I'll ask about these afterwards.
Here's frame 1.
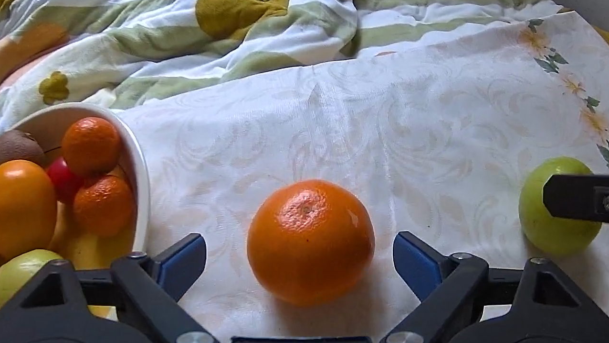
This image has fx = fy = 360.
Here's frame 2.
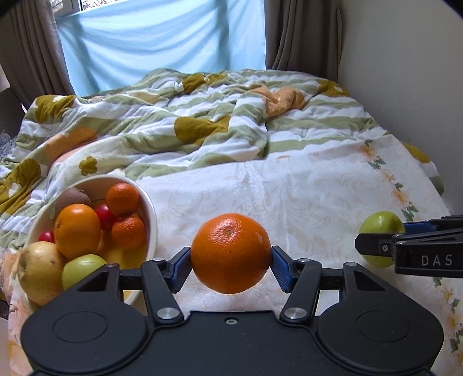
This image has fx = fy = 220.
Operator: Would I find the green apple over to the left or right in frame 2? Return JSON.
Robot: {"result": "left"}
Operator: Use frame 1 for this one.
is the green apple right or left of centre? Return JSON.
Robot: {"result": "right"}
